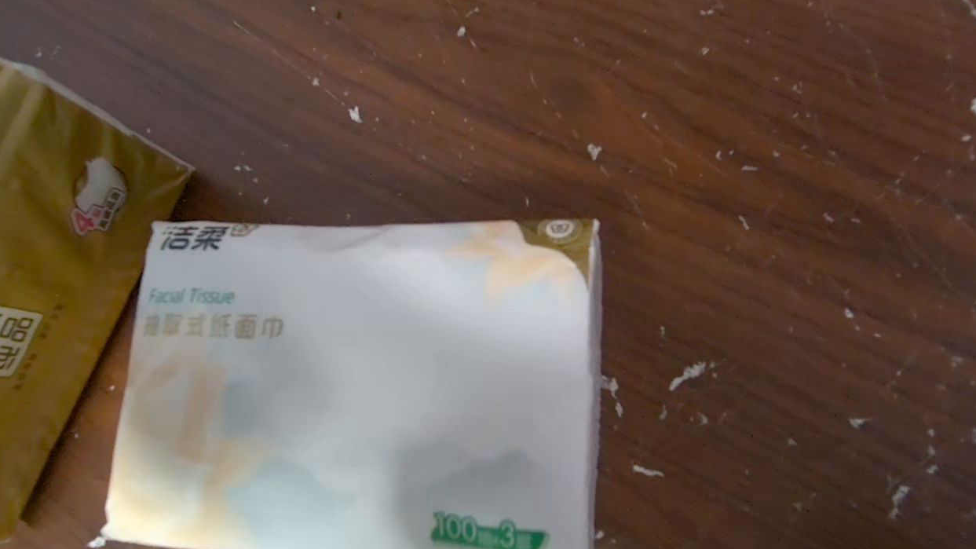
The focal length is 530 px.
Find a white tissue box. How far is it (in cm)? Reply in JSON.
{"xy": [357, 405], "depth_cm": 13.8}
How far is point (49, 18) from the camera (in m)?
0.277
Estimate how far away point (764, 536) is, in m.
0.164
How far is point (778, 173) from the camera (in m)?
0.183
